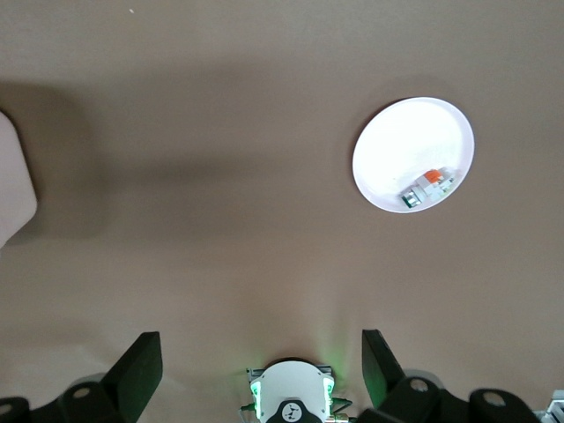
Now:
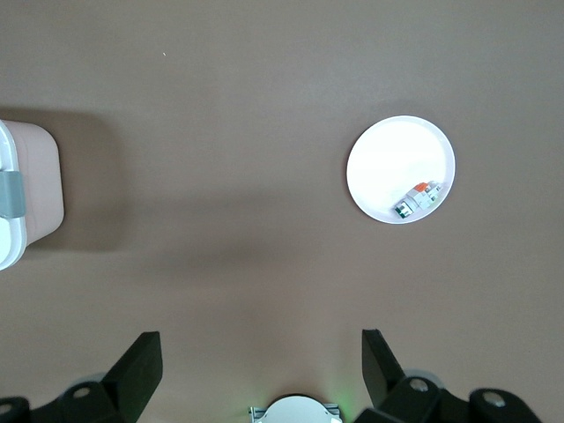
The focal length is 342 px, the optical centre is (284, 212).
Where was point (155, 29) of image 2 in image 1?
out of view
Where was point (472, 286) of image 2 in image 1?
[470, 268]
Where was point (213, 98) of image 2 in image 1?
[198, 68]
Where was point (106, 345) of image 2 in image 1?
[102, 319]
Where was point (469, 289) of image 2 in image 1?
[466, 270]
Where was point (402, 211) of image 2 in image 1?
[409, 201]
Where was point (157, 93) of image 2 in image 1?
[128, 61]
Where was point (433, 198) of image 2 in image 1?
[444, 190]
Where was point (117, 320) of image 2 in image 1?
[111, 298]
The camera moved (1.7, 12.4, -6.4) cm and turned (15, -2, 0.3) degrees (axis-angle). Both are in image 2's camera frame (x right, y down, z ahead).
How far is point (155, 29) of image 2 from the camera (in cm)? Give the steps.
Same point in image 1: out of view, so can't triangulate
Depth by eye ≈ 55.5 cm
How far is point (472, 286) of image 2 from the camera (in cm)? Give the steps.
Same point in image 1: (470, 268)
Lens distortion: small
With the camera's turn undone = (470, 268) rotated by (-15, 2, -0.3) degrees = (503, 368)
Parallax in y = 368 − 286 = 82 px
Pixels from centre = 368 − 212 = 156 px
Depth = (focal length × move down − pixels from centre × move ahead) / parallax = (342 × 12.4 − 156 × (-6.4)) / 82 = (4240.8 − (-998.4)) / 82 = 5239.2 / 82 = 63.9 cm
